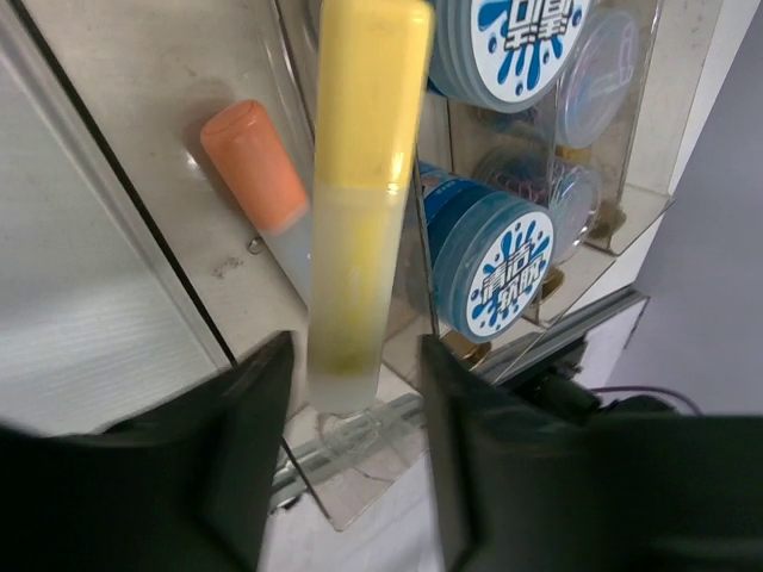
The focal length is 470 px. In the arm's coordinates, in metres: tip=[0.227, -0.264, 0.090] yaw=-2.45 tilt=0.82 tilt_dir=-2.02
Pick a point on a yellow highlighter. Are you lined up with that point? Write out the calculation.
Yellow highlighter: pixel (374, 41)
Where the gripper would land if it went straight down: (355, 343)
Gap right in the picture: about -0.001 m
Gap up in the picture: about 0.087 m
Picture right, in the arm's axes = (cos(yaw), sin(yaw)) = (cos(-2.45), sin(-2.45)) = (-0.770, -0.638)
Picture up, in the arm's axes = (-sin(yaw), cos(yaw)) = (0.638, -0.770)
Move = gap right * picture right + gap up * picture up = -0.001 * (-0.770, -0.638) + 0.087 * (0.638, -0.770) = (0.056, -0.066) m
New position = tip + move = (0.227, -0.264) + (0.056, -0.066) = (0.283, -0.330) m
Distance to move = sqrt(0.056^2 + (-0.066)^2) = 0.087 m
Lined up (within 0.02 m)? 0.087 >= 0.02, so no
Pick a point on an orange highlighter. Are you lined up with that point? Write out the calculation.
Orange highlighter: pixel (242, 143)
Where the gripper would land if it went straight down: (355, 343)
Gap right in the picture: about -0.002 m
Gap up in the picture: about 0.054 m
Picture right, in the arm's axes = (cos(yaw), sin(yaw)) = (cos(-2.45), sin(-2.45)) = (-0.770, -0.638)
Picture up, in the arm's axes = (-sin(yaw), cos(yaw)) = (0.638, -0.770)
Move = gap right * picture right + gap up * picture up = -0.002 * (-0.770, -0.638) + 0.054 * (0.638, -0.770) = (0.036, -0.040) m
New position = tip + move = (0.227, -0.264) + (0.036, -0.040) = (0.263, -0.304) m
Distance to move = sqrt(0.036^2 + (-0.040)^2) = 0.054 m
Lined up (within 0.02 m)? 0.054 >= 0.02, so no
